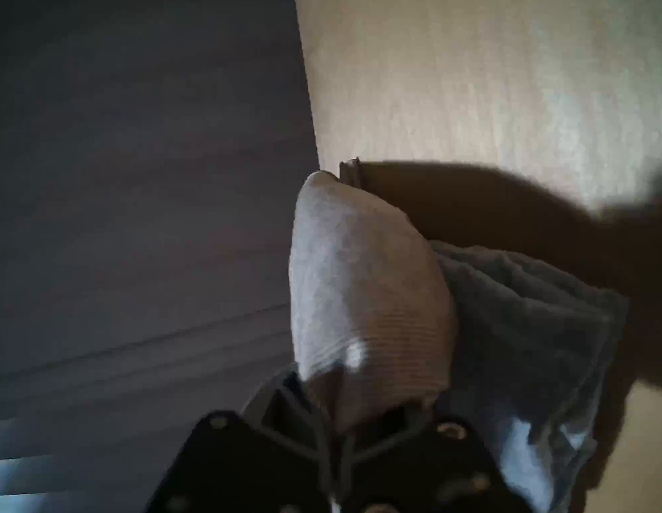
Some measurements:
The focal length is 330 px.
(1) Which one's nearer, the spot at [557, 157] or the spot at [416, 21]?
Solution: the spot at [557, 157]
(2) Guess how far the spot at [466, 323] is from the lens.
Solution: approx. 4.6 in
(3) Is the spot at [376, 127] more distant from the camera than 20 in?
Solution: nope
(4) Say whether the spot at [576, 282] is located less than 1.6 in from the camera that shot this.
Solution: nope
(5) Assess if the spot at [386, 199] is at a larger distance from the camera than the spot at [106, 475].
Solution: nope
